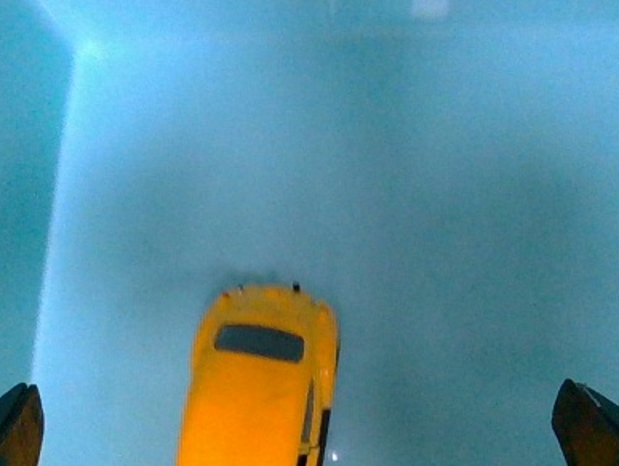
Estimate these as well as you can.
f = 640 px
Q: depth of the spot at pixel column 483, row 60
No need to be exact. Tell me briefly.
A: Looks like 24 centimetres.
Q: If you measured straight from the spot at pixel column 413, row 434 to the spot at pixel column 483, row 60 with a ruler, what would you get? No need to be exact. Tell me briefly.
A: roughly 13 centimetres
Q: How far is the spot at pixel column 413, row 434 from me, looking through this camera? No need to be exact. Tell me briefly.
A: It's 21 centimetres away.
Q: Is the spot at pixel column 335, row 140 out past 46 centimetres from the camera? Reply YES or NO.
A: NO
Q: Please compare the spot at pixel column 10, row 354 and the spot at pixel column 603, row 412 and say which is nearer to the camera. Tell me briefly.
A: The nearer one is the spot at pixel column 603, row 412.
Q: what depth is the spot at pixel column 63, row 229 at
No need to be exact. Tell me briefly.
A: Somewhere near 23 centimetres.
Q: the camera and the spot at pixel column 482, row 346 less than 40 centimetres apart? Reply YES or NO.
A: YES
